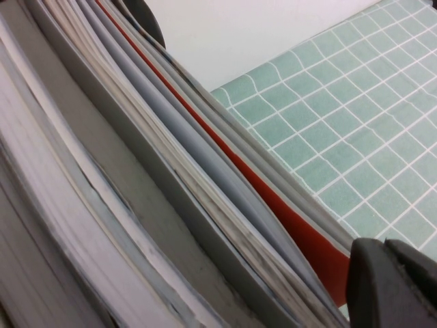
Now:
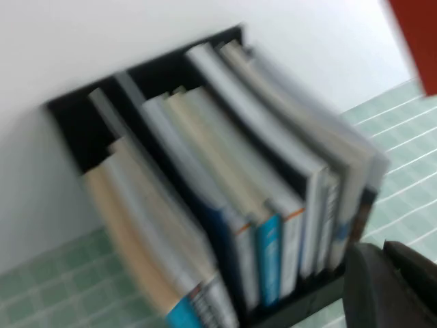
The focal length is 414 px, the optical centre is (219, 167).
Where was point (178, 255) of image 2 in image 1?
out of view
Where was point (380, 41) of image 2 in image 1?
out of view
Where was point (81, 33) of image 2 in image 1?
out of view
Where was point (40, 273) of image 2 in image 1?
out of view
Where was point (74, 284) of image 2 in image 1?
out of view
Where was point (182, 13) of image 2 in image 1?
out of view
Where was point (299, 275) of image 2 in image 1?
out of view
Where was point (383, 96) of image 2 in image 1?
[283, 53]
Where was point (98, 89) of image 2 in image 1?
out of view
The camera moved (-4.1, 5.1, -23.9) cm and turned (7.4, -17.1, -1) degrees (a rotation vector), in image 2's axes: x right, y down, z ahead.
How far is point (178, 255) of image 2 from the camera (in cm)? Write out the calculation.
In image 1: out of view, so can't triangulate
Depth ≈ 35.8 cm
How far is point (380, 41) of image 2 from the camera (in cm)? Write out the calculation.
In image 1: out of view, so can't triangulate
Depth ≈ 71.8 cm
